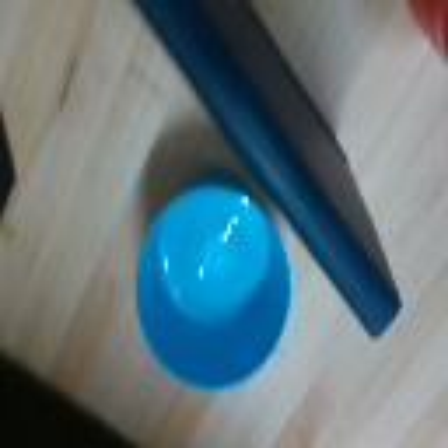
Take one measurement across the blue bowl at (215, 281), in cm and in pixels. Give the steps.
Actual size ≈ 11.8 cm
Edge pixels: (138, 281), (288, 281)
Size in pixels = 288 - 138 = 150 px
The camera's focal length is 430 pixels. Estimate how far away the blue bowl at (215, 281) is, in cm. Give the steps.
Depth = focal length × actual size / size in pixels = 430 × 11.8 / 150 = 33.8 cm
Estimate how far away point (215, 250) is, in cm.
35.8
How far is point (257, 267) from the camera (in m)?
0.358
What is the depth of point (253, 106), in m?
0.173
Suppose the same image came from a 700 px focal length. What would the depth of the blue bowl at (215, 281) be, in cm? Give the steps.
Depth = focal length × actual size / size in pixels = 700 × 11.8 / 150 = 55.1 cm
